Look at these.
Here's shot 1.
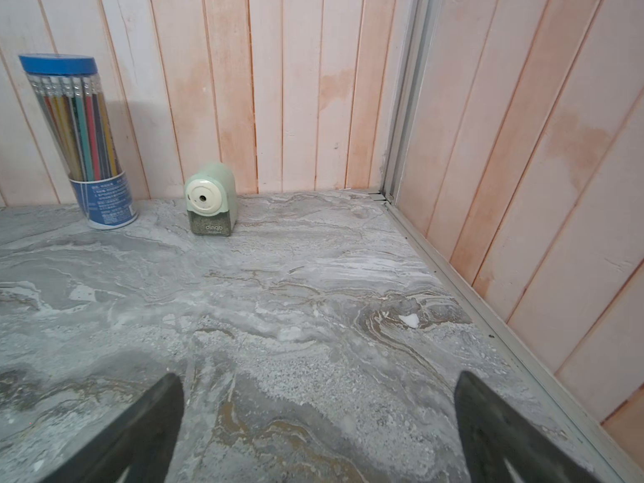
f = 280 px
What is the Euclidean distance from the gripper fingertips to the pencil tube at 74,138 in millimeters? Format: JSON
{"value_mm": 421}
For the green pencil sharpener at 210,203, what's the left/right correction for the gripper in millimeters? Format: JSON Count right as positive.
{"right_mm": -151}
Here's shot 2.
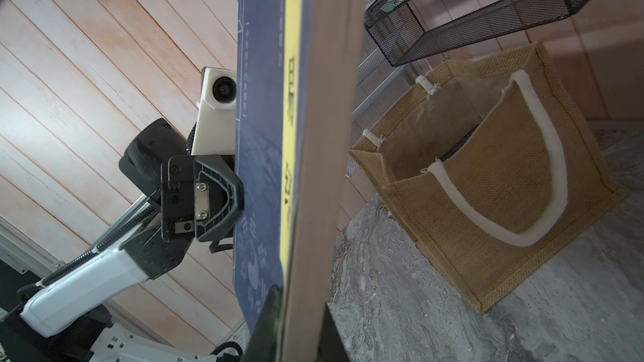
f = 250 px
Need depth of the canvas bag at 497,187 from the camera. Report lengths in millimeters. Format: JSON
{"value_mm": 328}
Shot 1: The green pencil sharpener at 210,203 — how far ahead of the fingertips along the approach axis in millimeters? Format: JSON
{"value_mm": 287}
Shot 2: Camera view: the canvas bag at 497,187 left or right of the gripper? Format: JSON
{"value": "right"}
